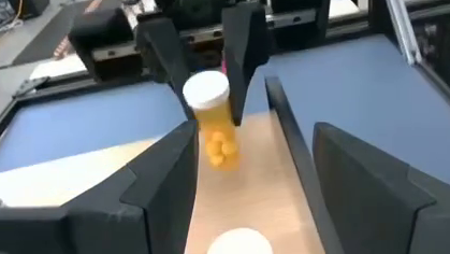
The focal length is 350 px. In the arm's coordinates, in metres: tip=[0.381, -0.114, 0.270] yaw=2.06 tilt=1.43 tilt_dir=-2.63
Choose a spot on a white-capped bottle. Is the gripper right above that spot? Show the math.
White-capped bottle: at (238, 248)
Going straight down, the gripper lands at: (275, 248)
Gap right in the image ≈ -0.014 m
Gap up in the image ≈ 0.002 m
Image right, in the arm's axes = (cos(yaw), sin(yaw)) = (cos(2.06), sin(2.06)) = (-0.470, 0.883)
Image up, in the arm's axes = (-sin(yaw), cos(yaw)) = (-0.883, -0.470)
Move = gap right × image right + gap up × image up = -0.014 × (-0.470, 0.883) + 0.002 × (-0.883, -0.470) = (0.005, -0.013) m
New position = tip + move = (0.381, -0.114) + (0.005, -0.013) = (0.386, -0.127) m
Length of the move = √(0.005² + (-0.013)²) = 0.014 m
Lined up (within 0.02 m)? 0.014 < 0.02, so yes
